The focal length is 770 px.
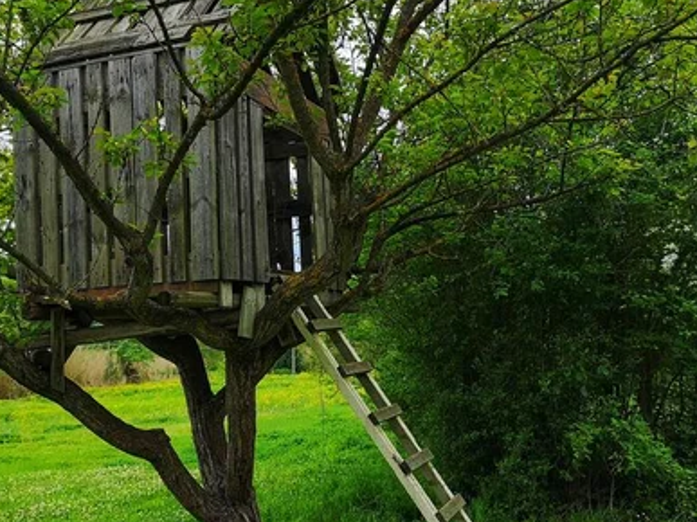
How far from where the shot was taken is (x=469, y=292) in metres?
7.98

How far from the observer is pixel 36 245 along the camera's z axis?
18.0 feet

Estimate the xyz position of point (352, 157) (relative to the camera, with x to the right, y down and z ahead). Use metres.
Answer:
(0.02, -0.59, 4.43)

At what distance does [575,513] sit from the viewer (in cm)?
748

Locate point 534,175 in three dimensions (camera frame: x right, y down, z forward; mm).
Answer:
(1561, -720, 6600)

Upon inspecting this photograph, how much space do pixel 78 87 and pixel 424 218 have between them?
262cm

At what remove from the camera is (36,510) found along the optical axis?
10.3m

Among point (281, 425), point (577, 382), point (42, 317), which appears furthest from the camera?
point (281, 425)

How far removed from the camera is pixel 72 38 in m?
5.55

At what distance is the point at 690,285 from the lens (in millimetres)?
7790

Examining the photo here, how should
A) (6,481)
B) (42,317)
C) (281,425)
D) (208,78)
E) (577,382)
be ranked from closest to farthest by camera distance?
(208,78), (42,317), (577,382), (6,481), (281,425)

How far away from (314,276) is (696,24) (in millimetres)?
2648

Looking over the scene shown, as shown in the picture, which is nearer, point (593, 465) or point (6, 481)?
point (593, 465)

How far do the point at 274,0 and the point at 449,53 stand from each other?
181cm

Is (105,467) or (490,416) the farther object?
(105,467)

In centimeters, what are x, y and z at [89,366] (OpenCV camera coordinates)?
(-1221, 496, 3560)

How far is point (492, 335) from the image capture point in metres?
8.06

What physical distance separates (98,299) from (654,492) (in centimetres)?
575

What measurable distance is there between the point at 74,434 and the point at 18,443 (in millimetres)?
1737

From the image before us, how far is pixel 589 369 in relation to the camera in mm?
7590

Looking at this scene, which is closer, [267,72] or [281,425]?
[267,72]

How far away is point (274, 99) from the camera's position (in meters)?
5.75

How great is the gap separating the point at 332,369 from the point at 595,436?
10.3ft
